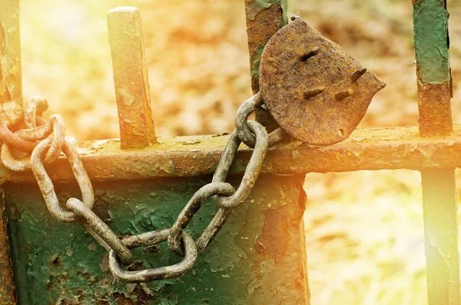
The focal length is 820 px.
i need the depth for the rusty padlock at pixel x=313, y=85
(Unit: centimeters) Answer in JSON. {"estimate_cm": 46.5}
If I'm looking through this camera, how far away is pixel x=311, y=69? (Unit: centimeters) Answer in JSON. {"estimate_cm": 46.6}
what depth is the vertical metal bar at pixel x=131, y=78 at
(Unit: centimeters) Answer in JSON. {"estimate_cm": 49.9}
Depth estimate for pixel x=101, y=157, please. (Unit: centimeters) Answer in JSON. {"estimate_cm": 49.3}
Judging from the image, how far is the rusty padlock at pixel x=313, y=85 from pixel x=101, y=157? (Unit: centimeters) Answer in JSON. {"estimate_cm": 13.4}
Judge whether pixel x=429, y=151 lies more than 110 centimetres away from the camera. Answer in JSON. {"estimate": false}
